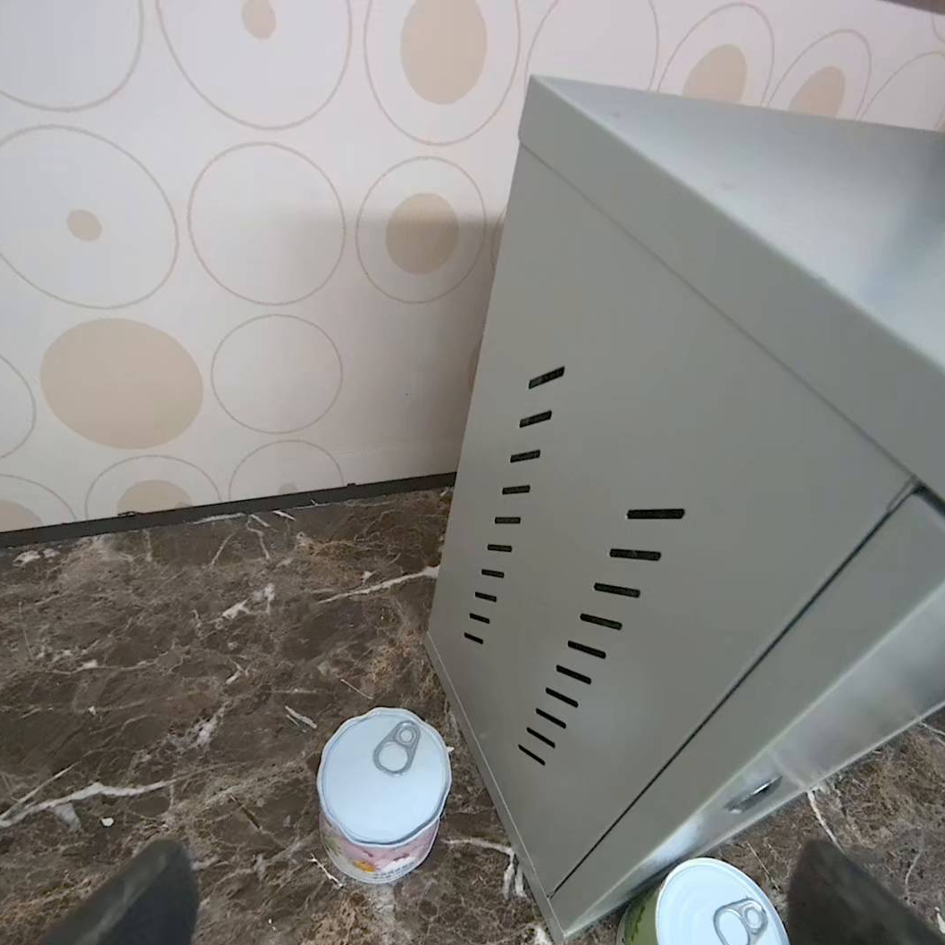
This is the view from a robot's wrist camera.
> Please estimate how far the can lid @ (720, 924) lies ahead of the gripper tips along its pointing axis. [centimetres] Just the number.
13.8
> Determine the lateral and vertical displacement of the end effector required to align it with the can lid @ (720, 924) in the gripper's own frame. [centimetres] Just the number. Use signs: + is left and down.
(-12.6, 23.2)
